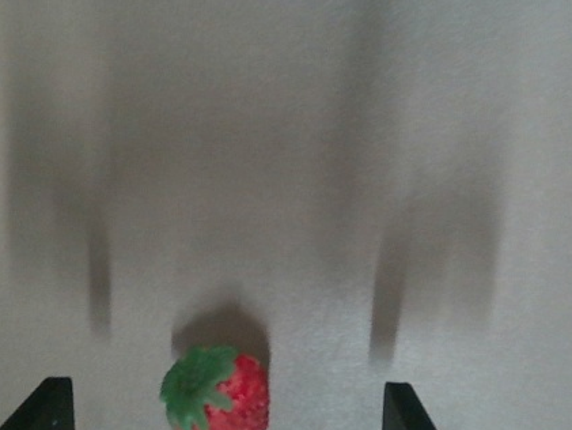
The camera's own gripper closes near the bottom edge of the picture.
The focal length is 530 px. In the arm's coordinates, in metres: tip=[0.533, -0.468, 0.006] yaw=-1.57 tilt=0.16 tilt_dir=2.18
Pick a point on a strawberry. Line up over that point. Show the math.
Strawberry: pixel (215, 398)
Spot straight below the gripper: (229, 412)
Gap right in the picture ≈ -0.001 m
Gap up in the picture ≈ 0.012 m
Picture right, in the arm's axes = (cos(yaw), sin(yaw)) = (cos(-1.57), sin(-1.57)) = (0.001, -1.000)
Picture up, in the arm's axes = (-sin(yaw), cos(yaw)) = (1.000, 0.001)
Move = gap right × picture right + gap up × picture up = -0.001 × (0.001, -1.000) + 0.012 × (1.000, 0.001) = (0.012, 0.001) m
Goal = tip + move = (0.533, -0.468) + (0.012, 0.001) = (0.545, -0.467) m
Distance to move = √(0.012² + 0.001²) = 0.012 m
Lined up before the move (within 0.02 m)? 0.012 < 0.02, so yes
